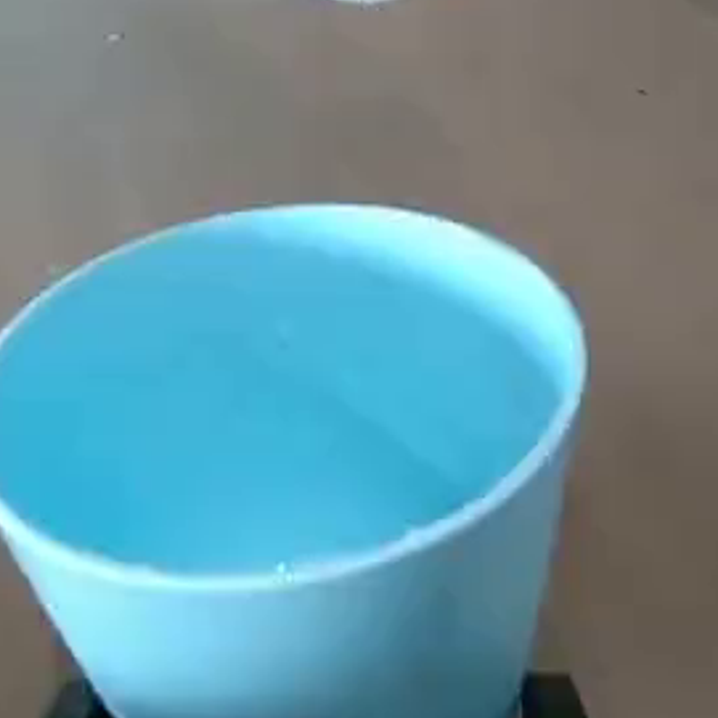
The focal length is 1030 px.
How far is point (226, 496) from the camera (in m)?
0.17
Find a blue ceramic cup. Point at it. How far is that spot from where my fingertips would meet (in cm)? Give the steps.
Where the fingertips would meet: pixel (326, 713), depth ≈ 15.6 cm
Blue ceramic cup: pixel (263, 449), depth ≈ 17.3 cm
Ahead = object depth − fingertip depth = 17.3 − 15.6 = 1.7 cm
Right of the fingertips ≈ -1.1 cm
Down from the fingertips ≈ -3.9 cm
Straight-line distance = √(ahead² + right² + down²) = √(1.7² + (-1.1)² + (-3.9)²) = 4.4 cm
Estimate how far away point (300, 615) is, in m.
0.10
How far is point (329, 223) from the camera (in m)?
0.15
